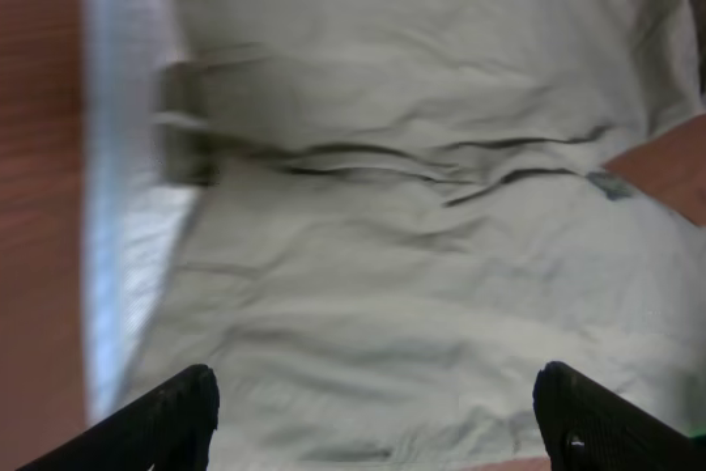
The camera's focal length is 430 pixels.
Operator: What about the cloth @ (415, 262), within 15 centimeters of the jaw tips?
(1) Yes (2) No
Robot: 2
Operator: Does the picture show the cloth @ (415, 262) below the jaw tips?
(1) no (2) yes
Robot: 1
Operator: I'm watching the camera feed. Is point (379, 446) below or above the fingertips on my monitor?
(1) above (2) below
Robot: 2
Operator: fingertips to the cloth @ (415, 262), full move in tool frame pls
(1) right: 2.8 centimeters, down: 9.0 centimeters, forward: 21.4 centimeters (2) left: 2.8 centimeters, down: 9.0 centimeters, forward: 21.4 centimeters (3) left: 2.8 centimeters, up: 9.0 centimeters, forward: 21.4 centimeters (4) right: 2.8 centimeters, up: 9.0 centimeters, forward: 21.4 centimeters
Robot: 1
